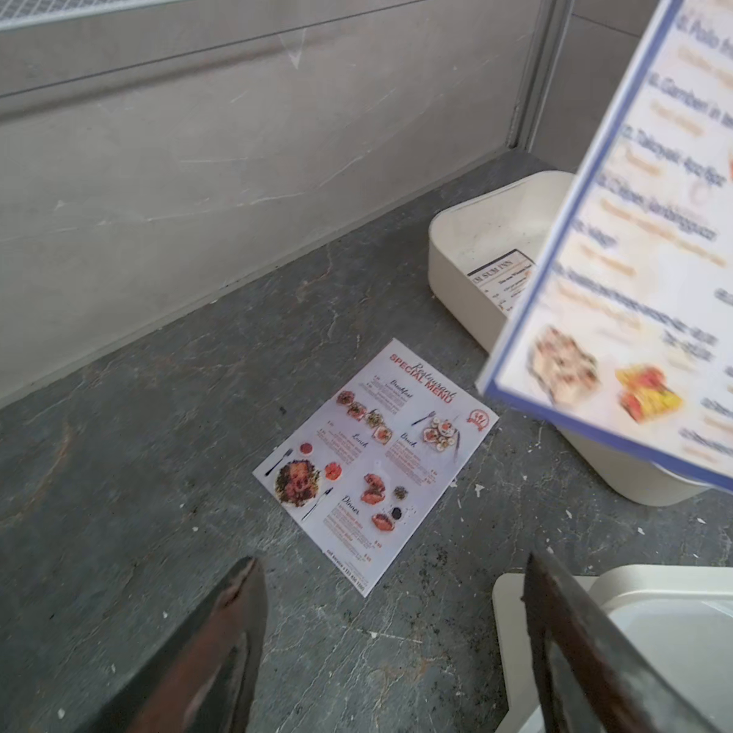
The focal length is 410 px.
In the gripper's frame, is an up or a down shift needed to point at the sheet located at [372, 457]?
Down.
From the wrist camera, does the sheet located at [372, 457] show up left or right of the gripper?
Left.
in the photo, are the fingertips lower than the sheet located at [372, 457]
Yes.
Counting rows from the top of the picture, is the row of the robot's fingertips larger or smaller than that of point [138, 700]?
Smaller.
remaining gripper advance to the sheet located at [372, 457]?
239 millimeters.
